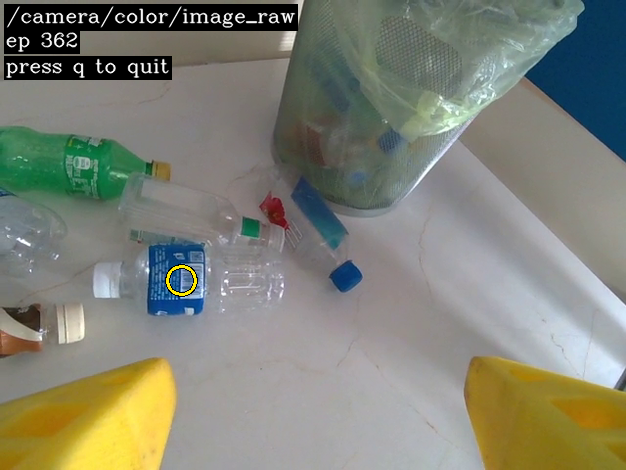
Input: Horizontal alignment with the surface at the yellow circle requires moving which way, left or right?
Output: left
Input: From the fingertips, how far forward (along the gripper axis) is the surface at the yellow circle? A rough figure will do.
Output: 0.20 meters
